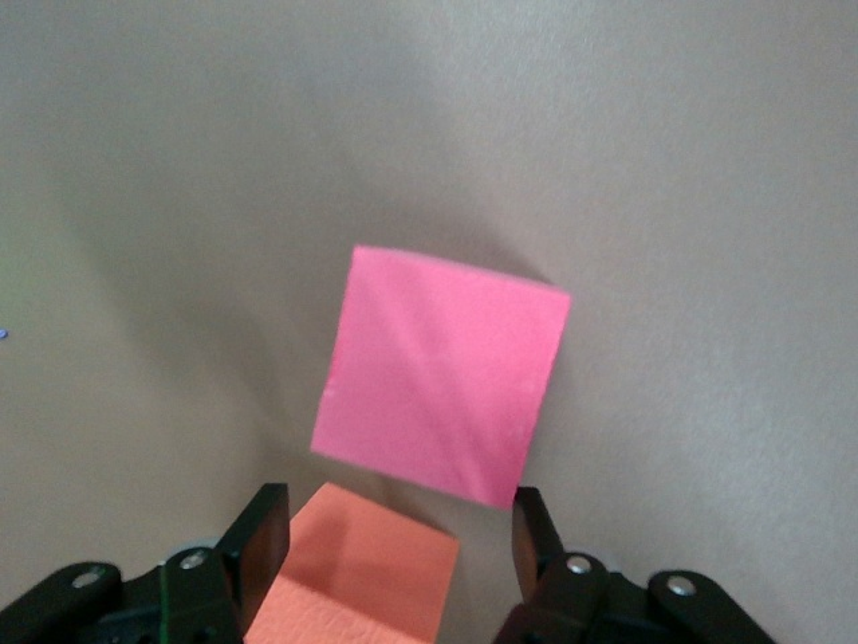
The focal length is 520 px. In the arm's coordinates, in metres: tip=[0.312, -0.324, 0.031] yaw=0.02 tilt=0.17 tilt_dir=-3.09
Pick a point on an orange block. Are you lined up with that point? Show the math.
Orange block: at (365, 573)
Where the gripper would land: (425, 474)
Offset right in the picture ≈ -0.013 m
Offset up in the picture ≈ -0.019 m
Picture right, in the arm's axes = (cos(yaw), sin(yaw)) = (cos(0.02), sin(0.02)) = (1.000, 0.020)
Picture up, in the arm's axes = (-sin(yaw), cos(yaw)) = (-0.020, 1.000)
Move = offset right * picture right + offset up * picture up = -0.013 * (1.000, 0.020) + (-0.019) * (-0.020, 1.000) = (-0.013, -0.019) m
Target = tip + move = (0.312, -0.324) + (-0.013, -0.019) = (0.299, -0.343) m
Distance to move = sqrt((-0.013)^2 + (-0.019)^2) = 0.023 m
Lined up (within 0.02 m)? 0.023 >= 0.02, so no
